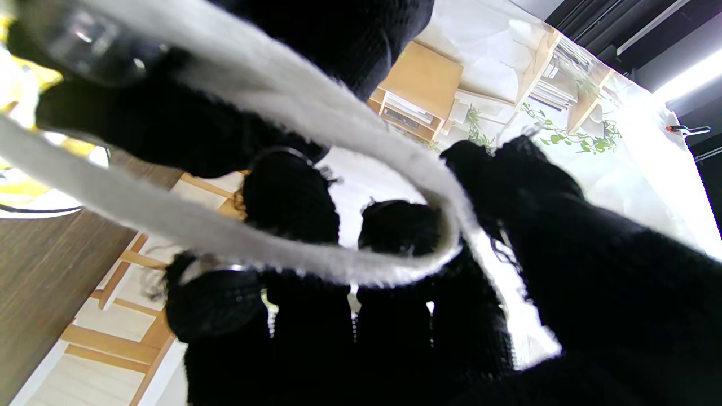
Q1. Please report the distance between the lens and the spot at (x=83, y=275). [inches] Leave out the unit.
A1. 11.6

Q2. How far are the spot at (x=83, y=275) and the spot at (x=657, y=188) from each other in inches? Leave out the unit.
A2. 38.9

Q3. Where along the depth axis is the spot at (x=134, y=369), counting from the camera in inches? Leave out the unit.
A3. 11.9

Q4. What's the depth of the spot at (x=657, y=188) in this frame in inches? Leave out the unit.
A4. 25.9

